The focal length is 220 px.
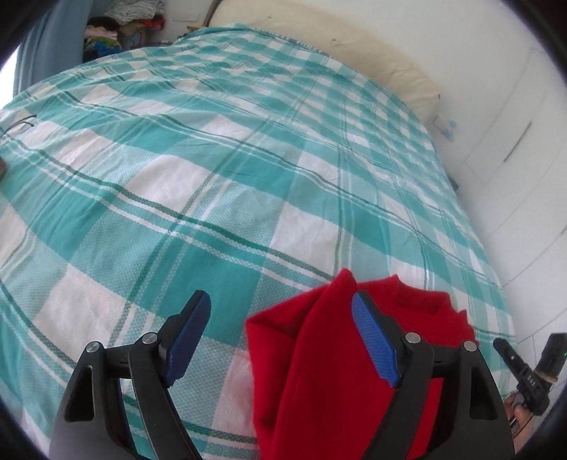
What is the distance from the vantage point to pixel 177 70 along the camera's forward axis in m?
0.47

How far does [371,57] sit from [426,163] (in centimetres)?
74.5

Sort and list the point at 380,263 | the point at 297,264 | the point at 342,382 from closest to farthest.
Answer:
the point at 342,382, the point at 297,264, the point at 380,263

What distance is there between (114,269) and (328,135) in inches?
20.49

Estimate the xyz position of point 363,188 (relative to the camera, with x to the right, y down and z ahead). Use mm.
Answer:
(145, -81, 360)

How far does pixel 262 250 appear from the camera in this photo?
7.98 inches

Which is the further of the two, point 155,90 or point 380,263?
point 155,90

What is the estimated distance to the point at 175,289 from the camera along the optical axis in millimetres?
153

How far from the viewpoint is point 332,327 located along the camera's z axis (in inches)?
6.98

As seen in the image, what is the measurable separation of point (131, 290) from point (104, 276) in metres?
0.03

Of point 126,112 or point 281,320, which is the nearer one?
point 281,320

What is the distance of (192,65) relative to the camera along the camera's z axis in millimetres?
551

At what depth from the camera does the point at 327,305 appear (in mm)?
181

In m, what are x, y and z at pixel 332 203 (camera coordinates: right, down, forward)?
(0.071, -0.043, 0.293)

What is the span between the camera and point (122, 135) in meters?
0.23

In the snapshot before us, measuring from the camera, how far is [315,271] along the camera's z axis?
212 mm

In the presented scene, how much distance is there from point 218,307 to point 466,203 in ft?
6.19
